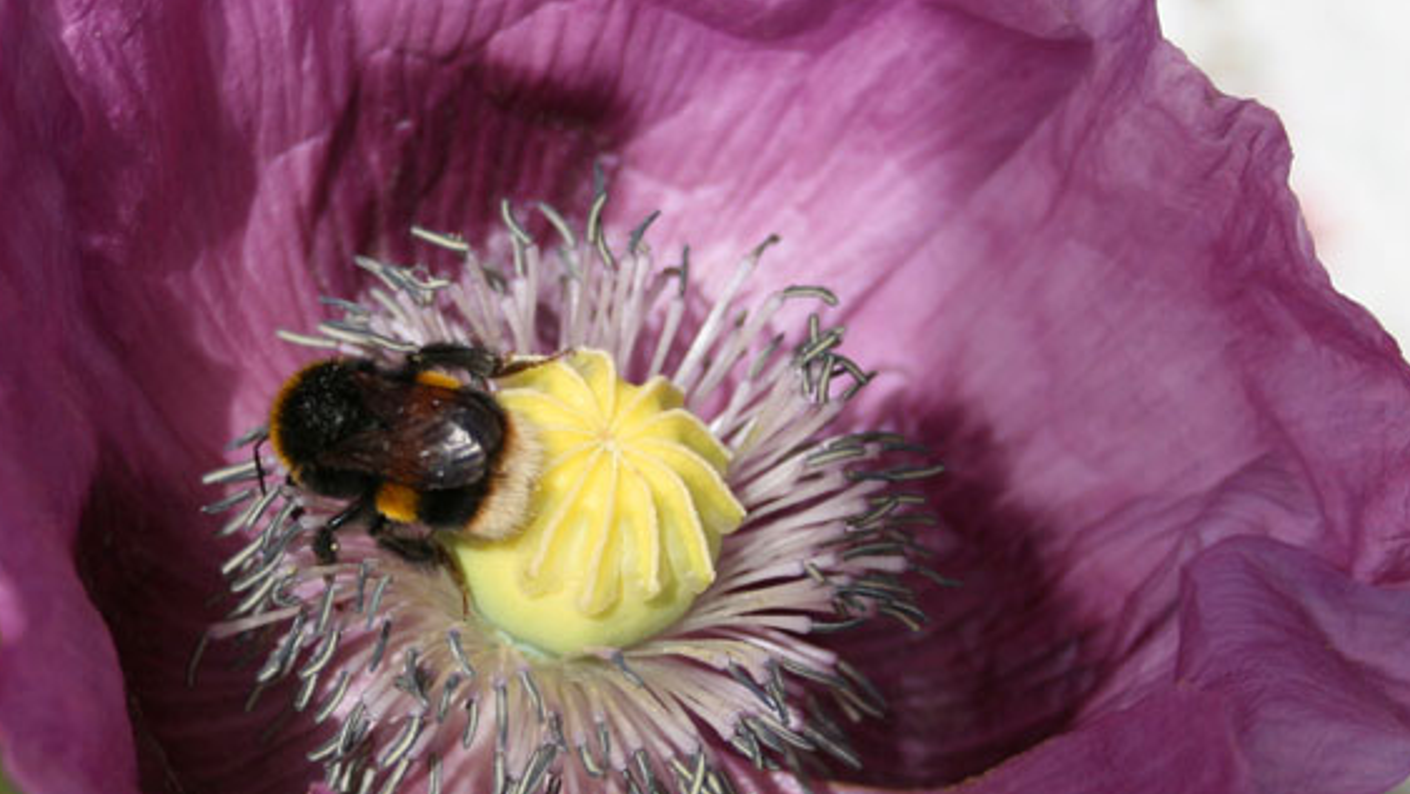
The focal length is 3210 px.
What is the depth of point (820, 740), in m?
0.19
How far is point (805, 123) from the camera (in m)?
0.19
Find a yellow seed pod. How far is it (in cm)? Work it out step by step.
Location: (602, 509)
Opposite edges: (567, 654), (634, 384)
Apparent span = sqrt((634 - 567)^2 + (654 - 384)^2) = 278 px
Actual span ≈ 1.6 cm
Depth = focal length * actual span / apparent span = 3210 * 1.6 / 278 = 18.5 cm
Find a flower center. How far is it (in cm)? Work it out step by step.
Location: (602, 564)
Opposite edges: (236, 544), (922, 564)
Apparent span = sqrt((922 - 236)^2 + (564 - 544)^2) = 686 px
Actual span ≈ 4.2 cm
Depth = focal length * actual span / apparent span = 3210 * 4.2 / 686 = 19.7 cm
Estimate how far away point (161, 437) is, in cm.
18.9
